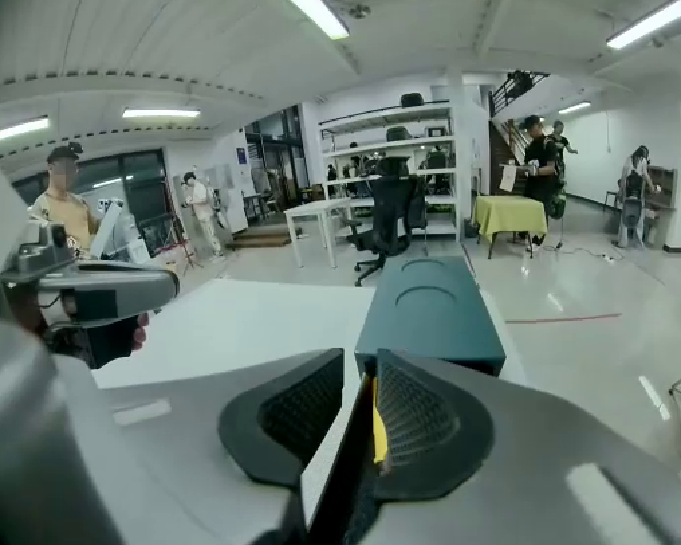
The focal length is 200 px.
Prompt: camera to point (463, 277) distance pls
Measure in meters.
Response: 0.278 m

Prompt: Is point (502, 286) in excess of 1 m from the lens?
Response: yep

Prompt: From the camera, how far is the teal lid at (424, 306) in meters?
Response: 0.242 m

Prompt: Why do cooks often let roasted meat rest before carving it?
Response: Resting helps the meat hold on to its juices when it is cut.

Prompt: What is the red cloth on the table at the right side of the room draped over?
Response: The cloth is yellow-green rather than red, and it is draped over a table.

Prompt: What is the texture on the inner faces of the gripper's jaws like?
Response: They have a dark, fine grid-like texture.

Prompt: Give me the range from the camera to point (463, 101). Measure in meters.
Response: 2.011 m

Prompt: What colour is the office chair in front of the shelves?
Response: Black.

